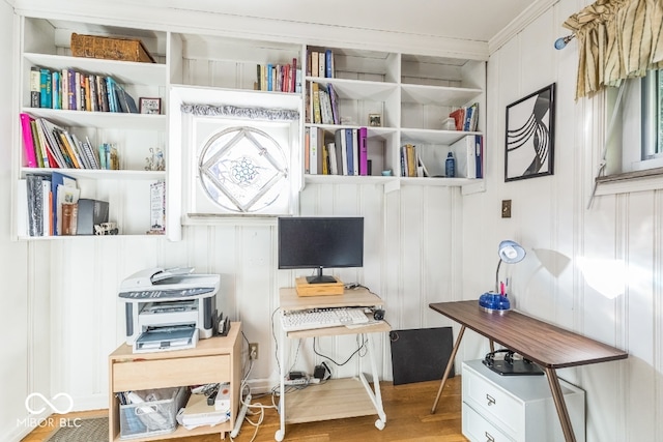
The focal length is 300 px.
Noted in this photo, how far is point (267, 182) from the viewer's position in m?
2.26

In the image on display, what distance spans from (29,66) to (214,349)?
1.95 metres

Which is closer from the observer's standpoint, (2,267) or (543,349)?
(543,349)

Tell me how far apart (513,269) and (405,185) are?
0.92 metres

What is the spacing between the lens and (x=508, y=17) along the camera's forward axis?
182 cm

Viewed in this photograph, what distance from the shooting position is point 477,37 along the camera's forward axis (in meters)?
2.05

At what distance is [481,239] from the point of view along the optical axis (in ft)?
7.26

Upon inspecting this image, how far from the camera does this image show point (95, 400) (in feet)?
6.57

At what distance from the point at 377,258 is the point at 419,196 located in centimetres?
59

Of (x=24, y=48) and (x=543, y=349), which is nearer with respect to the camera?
(x=543, y=349)

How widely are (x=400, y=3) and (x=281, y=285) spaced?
6.33ft

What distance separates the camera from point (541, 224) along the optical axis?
1.70 meters

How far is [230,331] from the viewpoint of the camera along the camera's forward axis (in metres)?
1.91

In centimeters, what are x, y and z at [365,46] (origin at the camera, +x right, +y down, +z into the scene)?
(22, -114, 197)

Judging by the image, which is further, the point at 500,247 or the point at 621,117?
the point at 500,247

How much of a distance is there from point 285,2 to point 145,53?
925mm

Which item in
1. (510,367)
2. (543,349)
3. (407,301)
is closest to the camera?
(543,349)

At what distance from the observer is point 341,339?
2.29m

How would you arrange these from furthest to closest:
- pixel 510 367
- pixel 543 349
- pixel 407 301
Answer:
pixel 407 301
pixel 510 367
pixel 543 349

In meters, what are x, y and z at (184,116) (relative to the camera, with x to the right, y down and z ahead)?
(-1.04, -0.74, 2.13)

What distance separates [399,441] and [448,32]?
2.54 m

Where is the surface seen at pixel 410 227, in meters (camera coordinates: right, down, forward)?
(0.62, 0.05, 2.36)

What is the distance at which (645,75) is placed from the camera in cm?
124
